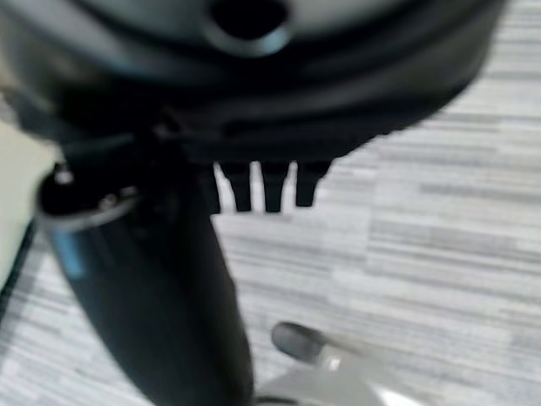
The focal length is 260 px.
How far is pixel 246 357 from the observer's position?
86 millimetres

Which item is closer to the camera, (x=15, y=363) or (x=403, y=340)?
(x=403, y=340)

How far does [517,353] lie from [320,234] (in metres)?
0.428

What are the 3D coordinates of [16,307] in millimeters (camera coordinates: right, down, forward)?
(-806, 334, 813)

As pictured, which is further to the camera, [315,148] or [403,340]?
[403,340]

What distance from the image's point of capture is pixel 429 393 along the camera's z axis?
19.44 inches

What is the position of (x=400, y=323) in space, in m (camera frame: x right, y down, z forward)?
(0.266, 0.248, 0.533)

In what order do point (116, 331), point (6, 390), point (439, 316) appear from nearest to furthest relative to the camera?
point (116, 331) < point (439, 316) < point (6, 390)

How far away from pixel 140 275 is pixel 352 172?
24.72 inches

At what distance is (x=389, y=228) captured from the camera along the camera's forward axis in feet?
1.919

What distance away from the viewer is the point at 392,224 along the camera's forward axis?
0.586 meters

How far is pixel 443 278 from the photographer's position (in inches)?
21.17

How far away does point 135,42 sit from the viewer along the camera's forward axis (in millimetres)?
41

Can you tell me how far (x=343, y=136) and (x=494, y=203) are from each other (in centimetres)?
66.8

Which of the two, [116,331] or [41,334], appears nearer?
[116,331]

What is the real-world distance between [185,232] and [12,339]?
1135 millimetres

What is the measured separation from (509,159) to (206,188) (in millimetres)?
709

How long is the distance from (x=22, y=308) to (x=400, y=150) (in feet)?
3.917

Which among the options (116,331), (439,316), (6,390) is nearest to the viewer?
(116,331)

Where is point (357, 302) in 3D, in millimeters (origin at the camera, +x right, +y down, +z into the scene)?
(187, 215, 559)

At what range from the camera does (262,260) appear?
642 mm

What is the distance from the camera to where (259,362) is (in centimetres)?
57.6

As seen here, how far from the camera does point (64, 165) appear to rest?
0.066 meters
